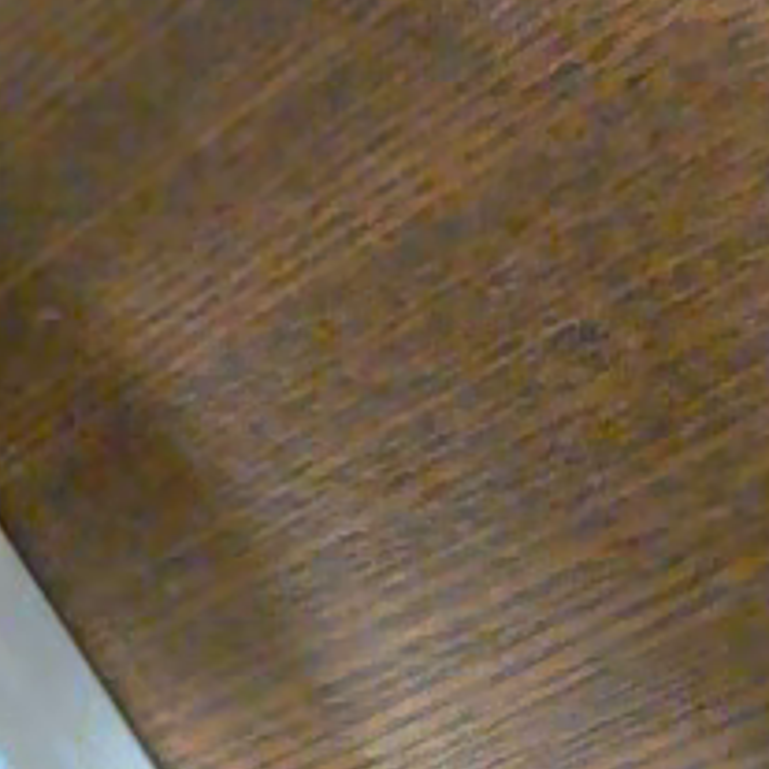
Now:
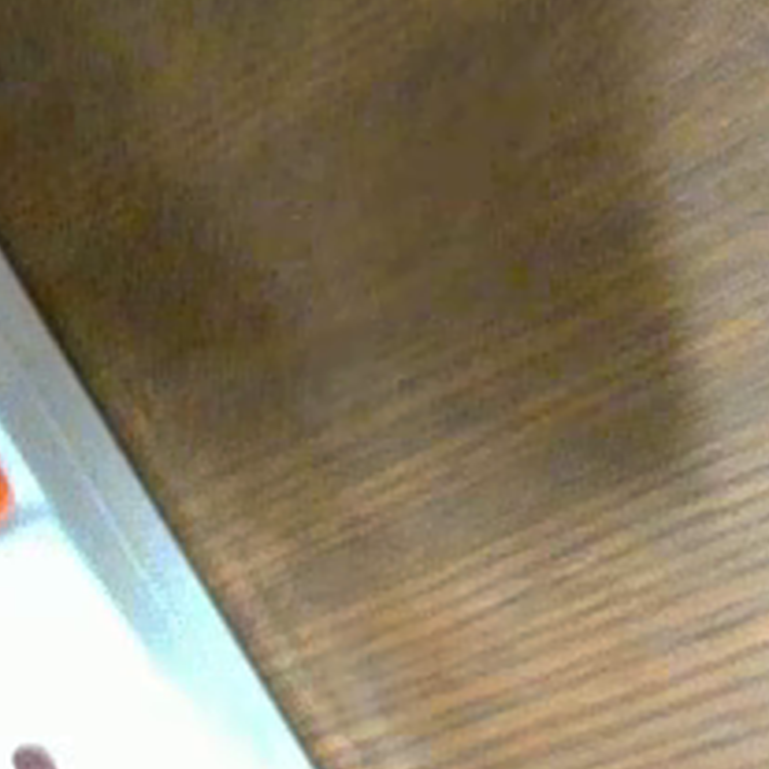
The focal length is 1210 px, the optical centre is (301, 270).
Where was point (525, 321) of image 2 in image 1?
[537, 534]
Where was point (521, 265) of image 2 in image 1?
[526, 471]
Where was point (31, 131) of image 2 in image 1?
out of view
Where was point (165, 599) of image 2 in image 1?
out of view
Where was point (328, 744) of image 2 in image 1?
out of view
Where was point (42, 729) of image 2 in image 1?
out of view
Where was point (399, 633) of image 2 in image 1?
out of view
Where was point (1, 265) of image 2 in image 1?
out of view
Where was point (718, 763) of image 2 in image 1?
out of view
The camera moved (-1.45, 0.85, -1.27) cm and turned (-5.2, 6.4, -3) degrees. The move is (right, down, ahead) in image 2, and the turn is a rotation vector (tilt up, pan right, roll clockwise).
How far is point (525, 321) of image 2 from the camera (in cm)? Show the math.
Same point in image 1: (537, 534)
Lens distortion: small
Without the rotation = (537, 534) rotated by (5.2, -6.4, 3) degrees = (386, 426)
Shift in x = 386 − 525 = -139 px
Pixels from centre = 386 − 301 = 85 px
Depth = (focal length × move right − pixels from centre × move ahead) ÷ shift = (1210 × (-1.45) − 85 × (-1.27)) ÷ (-139) = (-1754.5 − (-107.95)) ÷ (-139) = -1646.55 ÷ (-139) = 11.8 cm
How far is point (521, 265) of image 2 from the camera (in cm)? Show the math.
Same point in image 1: (526, 471)
Lens distortion: small
Without the rotation = (526, 471) rotated by (5.2, -6.4, 3) degrees = (379, 365)
Shift in x = 379 − 521 = -142 px
Pixels from centre = 379 − 301 = 78 px
Depth = (focal length × move right − pixels from centre × move ahead) ÷ shift = (1210 × (-1.45) − 78 × (-1.27)) ÷ (-142) = (-1754.5 − (-99.06)) ÷ (-142) = -1655.44 ÷ (-142) = 11.7 cm
